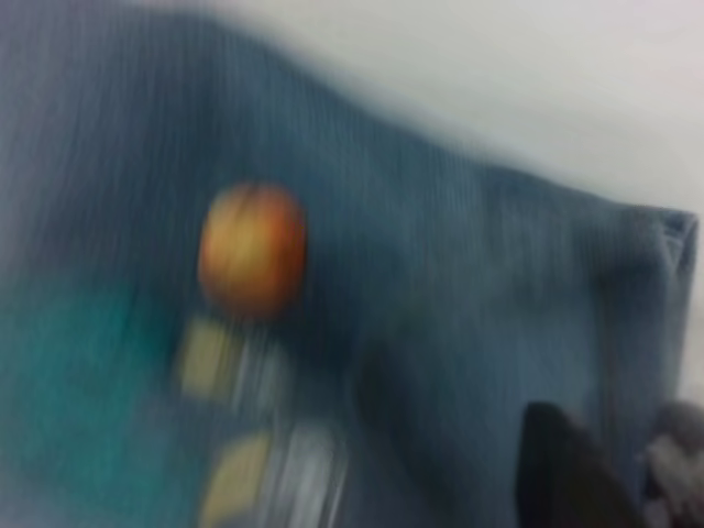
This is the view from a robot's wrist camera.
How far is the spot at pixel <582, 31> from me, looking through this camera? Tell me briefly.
About 0.231 m from the camera.
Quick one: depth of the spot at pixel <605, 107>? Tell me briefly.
Approximately 0.223 m.
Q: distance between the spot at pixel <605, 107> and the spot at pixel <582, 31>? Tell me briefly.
approx 0.029 m
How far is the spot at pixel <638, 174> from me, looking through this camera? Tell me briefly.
Around 0.215 m.
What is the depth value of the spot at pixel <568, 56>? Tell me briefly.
That's 0.232 m.
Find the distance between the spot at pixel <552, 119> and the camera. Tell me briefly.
0.230 m or so.
